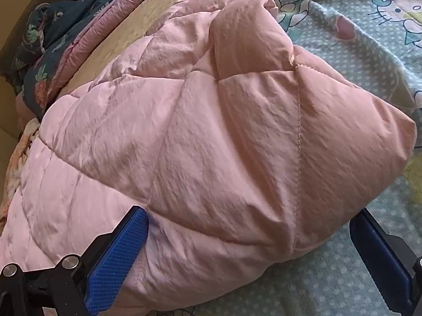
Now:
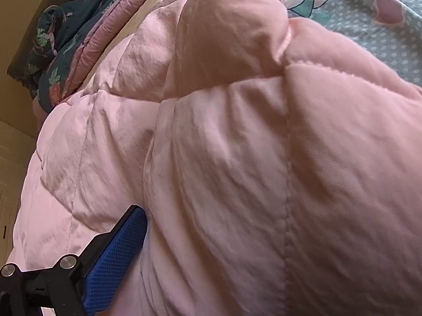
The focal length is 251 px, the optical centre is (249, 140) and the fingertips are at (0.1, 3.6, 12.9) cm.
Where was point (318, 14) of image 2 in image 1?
[292, 31]
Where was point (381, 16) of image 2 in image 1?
[339, 34]
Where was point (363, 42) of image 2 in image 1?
[323, 53]
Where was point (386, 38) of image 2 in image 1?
[341, 50]
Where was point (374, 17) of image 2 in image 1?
[334, 34]
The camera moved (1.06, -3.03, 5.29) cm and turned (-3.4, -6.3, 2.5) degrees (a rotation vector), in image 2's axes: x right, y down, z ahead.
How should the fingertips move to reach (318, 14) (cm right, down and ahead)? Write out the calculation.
In image 1: (292, 31)
Lens distortion: too large to triangulate
Estimated depth ≈ 18.5 cm
Right of the camera ≈ 5.8 cm
Down from the camera ≈ -10.6 cm
Offset = (right, down, depth) - fingertips = (5.8, -10.6, 18.5) - (0.1, 3.6, 12.9) = (5.7, -14.2, 5.6) cm
If I closed now, would that point be between the fingertips? no
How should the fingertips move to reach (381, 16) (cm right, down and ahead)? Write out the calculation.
In image 1: (339, 34)
Lens distortion: too large to triangulate
Estimated depth ≈ 14.2 cm
Right of the camera ≈ 9.3 cm
Down from the camera ≈ -8.7 cm
Offset = (right, down, depth) - fingertips = (9.3, -8.7, 14.2) - (0.1, 3.6, 12.9) = (9.2, -12.3, 1.3) cm
If I closed now, would that point be between the fingertips? no
